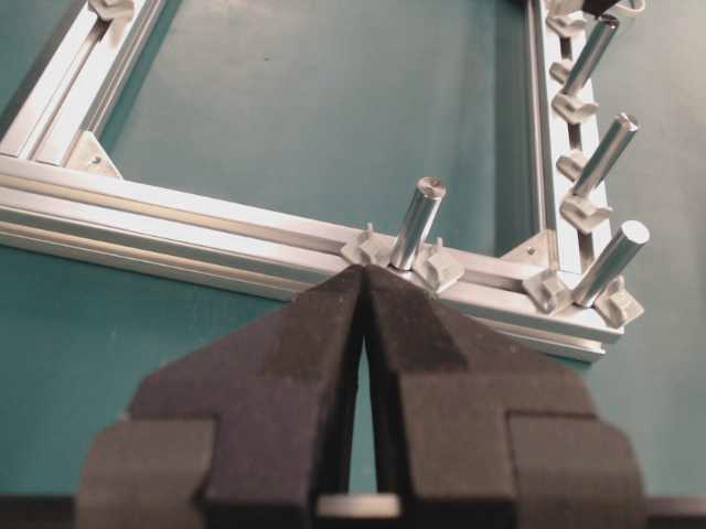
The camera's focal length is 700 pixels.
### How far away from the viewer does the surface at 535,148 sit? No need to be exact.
41 cm

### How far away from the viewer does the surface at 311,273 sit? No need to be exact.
32 cm

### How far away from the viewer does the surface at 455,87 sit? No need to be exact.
45 cm

